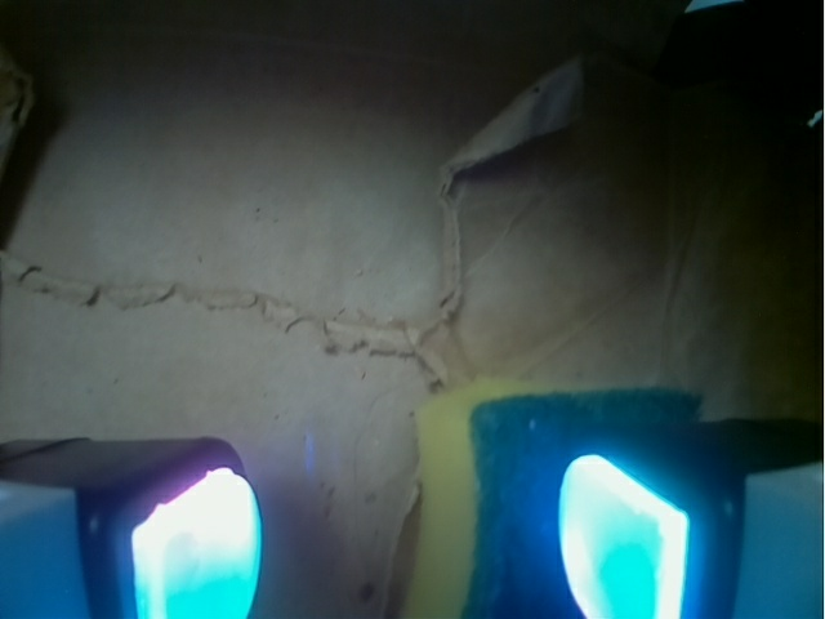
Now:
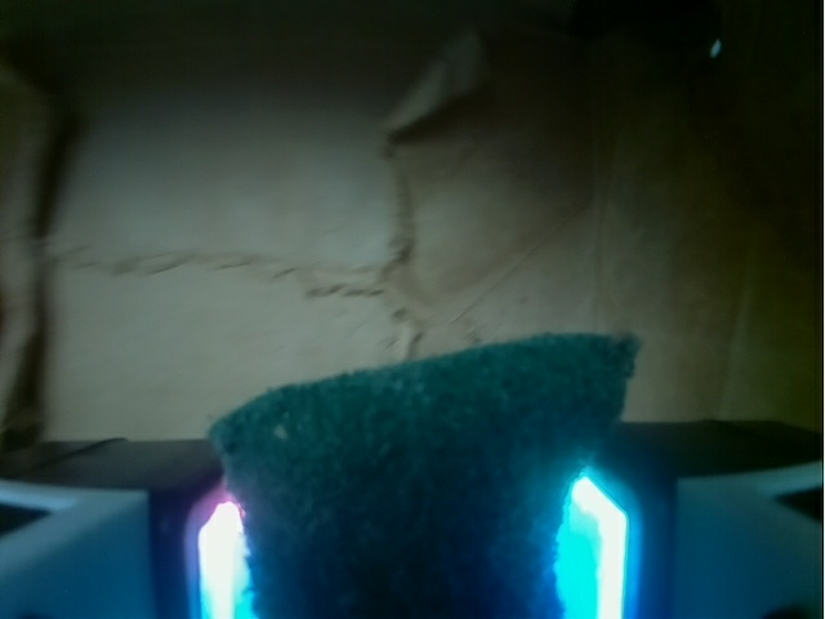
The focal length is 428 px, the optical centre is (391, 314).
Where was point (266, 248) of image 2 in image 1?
[278, 288]
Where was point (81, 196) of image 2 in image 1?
[51, 203]
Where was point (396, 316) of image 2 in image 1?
[430, 387]
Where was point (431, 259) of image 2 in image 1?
[478, 320]
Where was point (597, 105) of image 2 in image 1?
[678, 160]
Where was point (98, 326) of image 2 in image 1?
[56, 369]
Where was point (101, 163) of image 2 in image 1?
[79, 163]
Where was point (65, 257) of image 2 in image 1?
[22, 277]
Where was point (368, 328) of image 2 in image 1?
[395, 395]
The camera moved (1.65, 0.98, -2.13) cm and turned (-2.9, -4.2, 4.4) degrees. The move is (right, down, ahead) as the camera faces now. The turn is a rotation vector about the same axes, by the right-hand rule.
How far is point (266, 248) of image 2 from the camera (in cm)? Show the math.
Match in image 1: (278, 288)
Lens distortion: small
Without the rotation = (278, 288) rotated by (2.9, 4.2, -4.4) degrees = (308, 274)
Disparity in x = 308 - 266 = 42 px
Pixels from centre = 308 - 391 = -83 px
Depth = (focal length * move right - pixels from centre * move ahead) / disparity = (428 * 1.65 - (-83) * (-2.13)) / 42 = (706.2 - 176.79) / 42 = 529.41 / 42 = 12.6 cm
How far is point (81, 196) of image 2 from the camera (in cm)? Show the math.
Match in image 1: (51, 203)
Lens distortion: too large to triangulate
Estimated depth: about 12.2 cm
